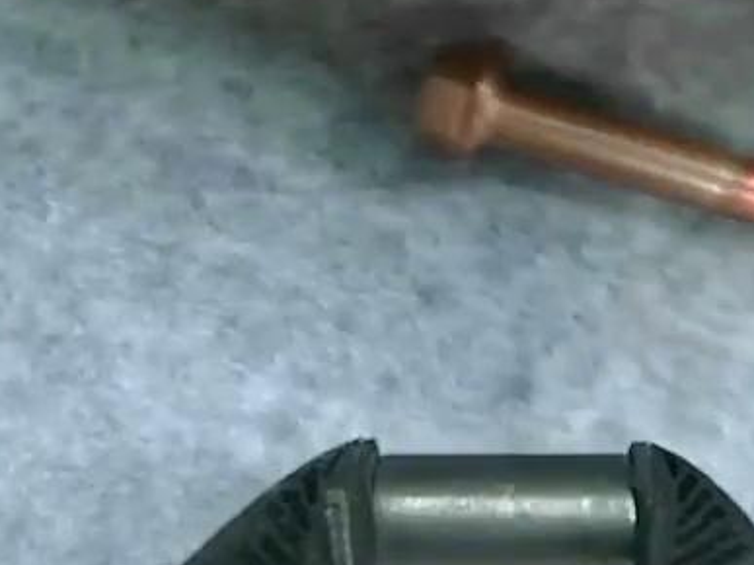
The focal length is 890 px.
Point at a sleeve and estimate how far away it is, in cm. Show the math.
Pixel: (499, 527)
Opposite edges: (373, 521), (636, 521)
Size in the image = 636 − 373 = 263 px
Actual size ≈ 3.2 cm
Distance from the camera = focal length × actual size / size in the image = 890 × 3.2 / 263 = 10.8 cm
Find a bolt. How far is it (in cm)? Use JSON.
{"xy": [651, 170], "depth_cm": 12.7}
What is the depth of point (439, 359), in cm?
14.2
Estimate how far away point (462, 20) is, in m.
0.133
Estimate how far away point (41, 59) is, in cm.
13.8
